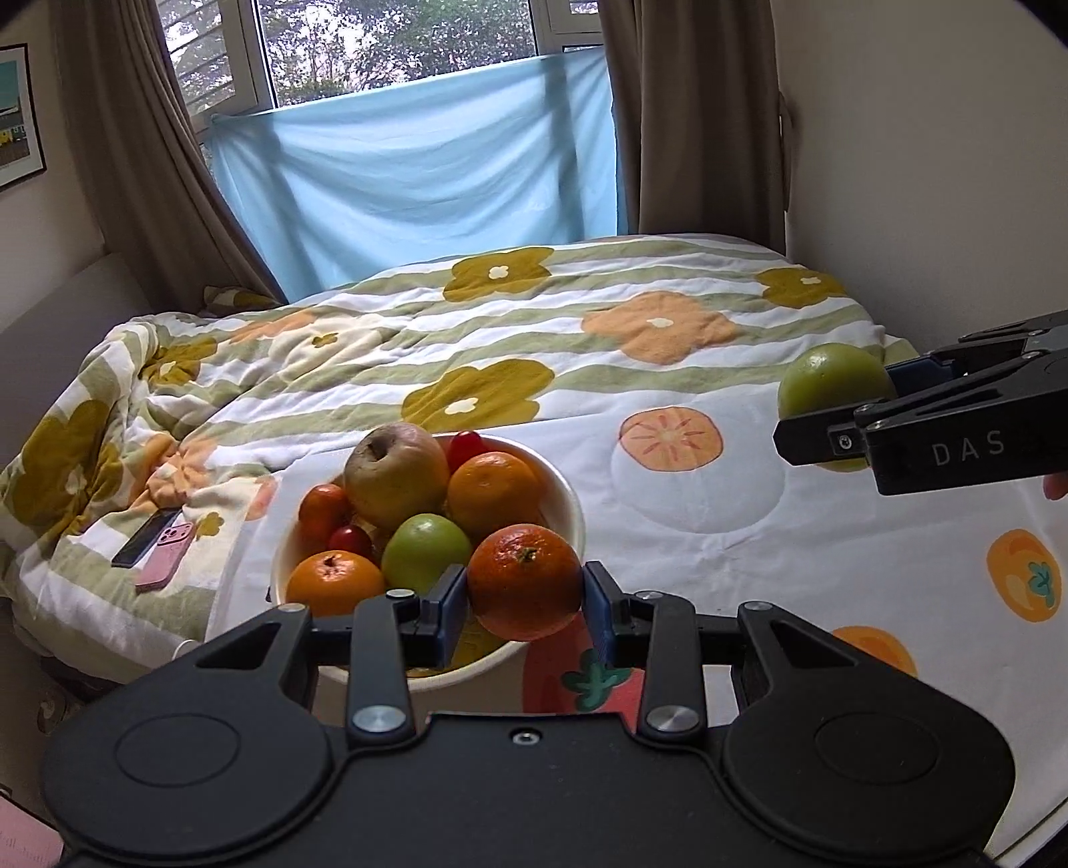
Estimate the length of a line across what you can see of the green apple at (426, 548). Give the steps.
True span ~ 5.0 cm
Edges: (385, 578), (457, 527)
Apparent span = sqrt((457 - 385)**2 + (578 - 527)**2) = 88 px
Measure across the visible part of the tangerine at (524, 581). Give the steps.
True span ~ 3.4 cm
Edges: (524, 523), (524, 641)
Apparent span = 641 - 523 = 118 px
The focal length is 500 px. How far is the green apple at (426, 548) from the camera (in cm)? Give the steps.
Depth = focal length * true span / apparent span = 500 * 5.0 / 88 = 28.4 cm
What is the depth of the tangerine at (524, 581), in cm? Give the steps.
Depth = focal length * true span / apparent span = 500 * 3.4 / 118 = 14.4 cm
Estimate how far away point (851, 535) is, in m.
0.286
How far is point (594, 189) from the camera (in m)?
1.433
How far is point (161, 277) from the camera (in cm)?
127.9
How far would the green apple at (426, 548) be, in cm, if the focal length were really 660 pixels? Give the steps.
Depth = focal length * true span / apparent span = 660 * 5.0 / 88 = 37.5 cm
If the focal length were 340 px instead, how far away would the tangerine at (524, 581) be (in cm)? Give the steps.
Depth = focal length * true span / apparent span = 340 * 3.4 / 118 = 9.8 cm
